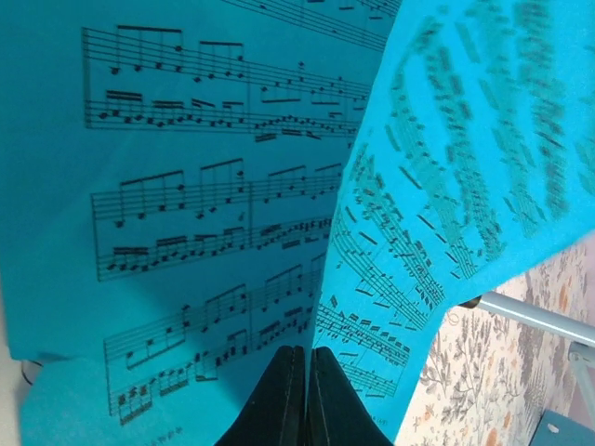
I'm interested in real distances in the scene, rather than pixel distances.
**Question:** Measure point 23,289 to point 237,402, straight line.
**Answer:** Looks like 8.4 centimeters.

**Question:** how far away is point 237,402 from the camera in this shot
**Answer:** The depth is 14.7 centimeters.

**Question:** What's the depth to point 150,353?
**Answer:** Maybe 11.9 centimeters.

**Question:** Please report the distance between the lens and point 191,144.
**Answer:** It's about 12.0 centimeters away.

